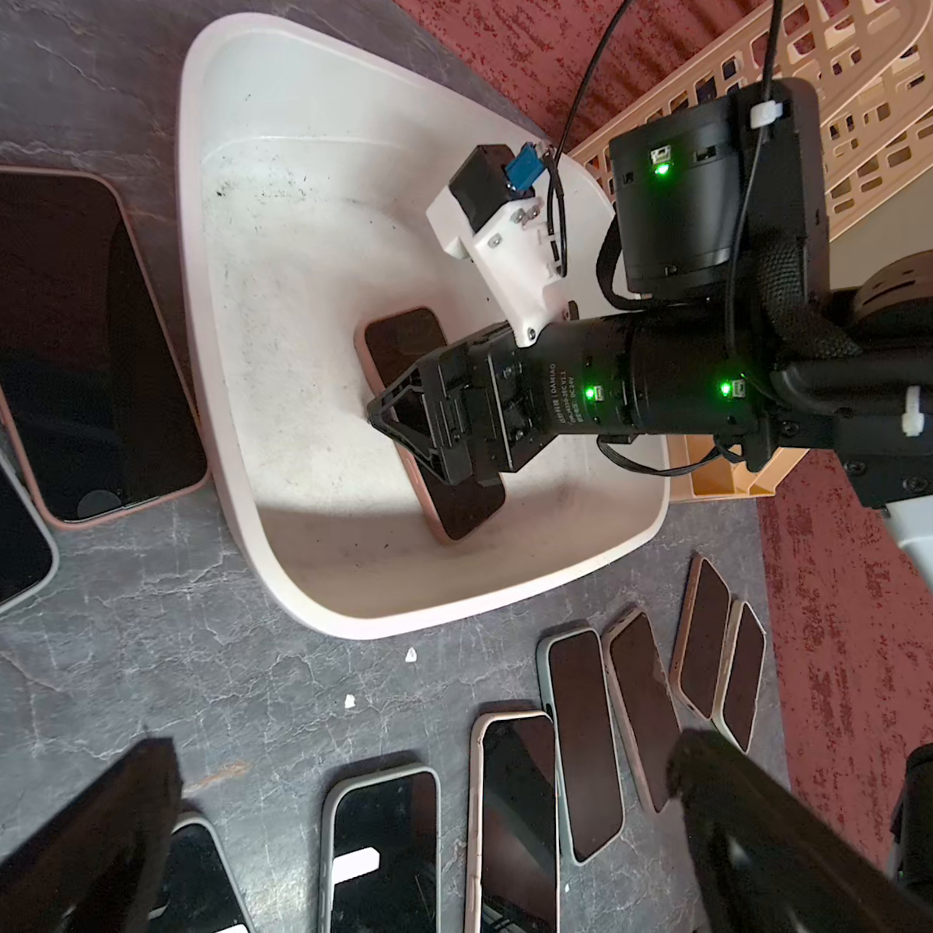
Is the phone at x=95, y=406 located at the right of the gripper, in this picture? Reply YES or NO.
Answer:
NO
what's the forward distance to the phone at x=95, y=406 from the fingertips along the gripper's axis
Report lengths in inches. Roughly is fine.
Answer:
roughly 6 inches
